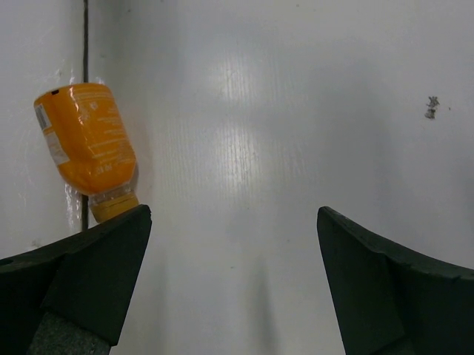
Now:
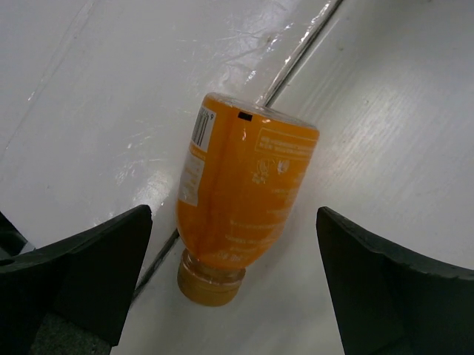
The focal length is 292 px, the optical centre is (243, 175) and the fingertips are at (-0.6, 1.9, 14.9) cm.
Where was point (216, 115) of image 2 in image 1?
[42, 103]
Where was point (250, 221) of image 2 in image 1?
[98, 141]
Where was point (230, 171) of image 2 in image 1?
[68, 122]
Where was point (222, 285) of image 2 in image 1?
[120, 196]
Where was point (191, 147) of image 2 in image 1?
[43, 132]
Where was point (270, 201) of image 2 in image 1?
[101, 126]
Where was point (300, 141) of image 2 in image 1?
[93, 90]
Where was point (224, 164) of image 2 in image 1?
[63, 122]
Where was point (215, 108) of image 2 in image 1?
[39, 101]
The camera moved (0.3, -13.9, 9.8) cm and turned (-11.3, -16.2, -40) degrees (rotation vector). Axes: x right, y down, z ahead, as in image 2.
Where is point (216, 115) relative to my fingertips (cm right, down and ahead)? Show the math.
Match in image 1: (42, 103)
Lens distortion: small
Without the rotation = (42, 103) rotated by (11.3, 16.2, 40) degrees = (233, -34)
Parallax in y = -34 - 115 = -149 px
Pixels from centre = -34 - 175 = -209 px
Depth = (focal length * move down - pixels from centre * move ahead) / parallax = (292 * (-13.9) - (-209) * 9.8) / (-149) = (-4058.8 - (-2048.2)) / (-149) = -2010.6 / (-149) = 13.5 cm
Right of the camera = (x - centre x) * depth / focal length = (216 - 243) * 13.5 / 292 = -1.2 cm
Down from the camera = (y - centre y) * depth / focal length = (115 - 175) * 13.5 / 292 = -2.8 cm
From the fingertips = (right, down, depth) - fingertips = (-1.2, -2.8, 13.5) - (-0.6, 1.9, 14.9) = (-0.6, -4.7, -1.4) cm
Would the fingertips close on that exact spot? no
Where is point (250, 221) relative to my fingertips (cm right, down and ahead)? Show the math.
Match in image 1: (98, 141)
Lens distortion: small
Without the rotation = (98, 141) rotated by (11.3, 16.2, 40) degrees = (251, 31)
Parallax in y = 31 - 221 = -190 px
Pixels from centre = 31 - 175 = -144 px
Depth = (focal length * move down - pixels from centre * move ahead) / parallax = (292 * (-13.9) - (-144) * 9.8) / (-190) = (-4058.8 - (-1411.2)) / (-190) = -2647.6 / (-190) = 13.9 cm
Right of the camera = (x - centre x) * depth / focal length = (250 - 243) * 13.9 / 292 = 0.3 cm
Down from the camera = (y - centre y) * depth / focal length = (221 - 175) * 13.9 / 292 = 2.2 cm
From the fingertips = (right, down, depth) - fingertips = (0.3, 2.2, 13.9) - (-0.6, 1.9, 14.9) = (0.9, 0.3, -1.0) cm
Would the fingertips close on that exact spot? yes
